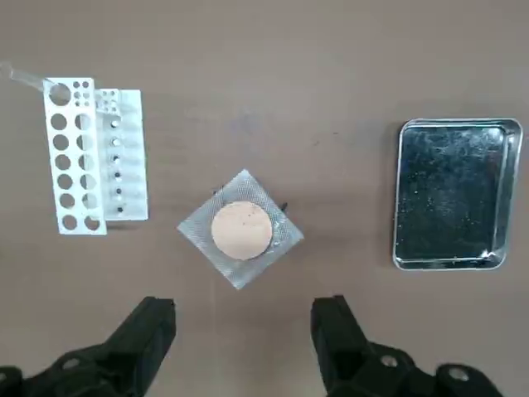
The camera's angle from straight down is 10 degrees.
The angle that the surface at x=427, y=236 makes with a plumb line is 88 degrees.
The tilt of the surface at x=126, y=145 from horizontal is 5 degrees.
